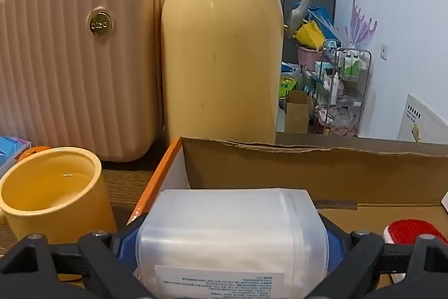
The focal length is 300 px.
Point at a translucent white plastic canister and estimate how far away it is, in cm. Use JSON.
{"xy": [203, 243], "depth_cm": 10.4}
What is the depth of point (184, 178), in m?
0.289
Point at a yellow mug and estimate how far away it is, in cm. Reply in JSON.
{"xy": [54, 194], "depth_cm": 24.4}
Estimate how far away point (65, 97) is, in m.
0.303
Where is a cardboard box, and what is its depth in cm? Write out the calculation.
Pixel: (299, 105)
Edge pixels: (285, 111), (311, 112)
Apparent span = √((311 − 285)² + (112 − 111)²) = 26 px
True span ≈ 18.0 cm
Distance = focal length × true span ÷ apparent span = 300 × 18.0 ÷ 26 = 207.7 cm
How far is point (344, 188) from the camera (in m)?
0.295
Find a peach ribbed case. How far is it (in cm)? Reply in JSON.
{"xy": [47, 82], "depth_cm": 29.3}
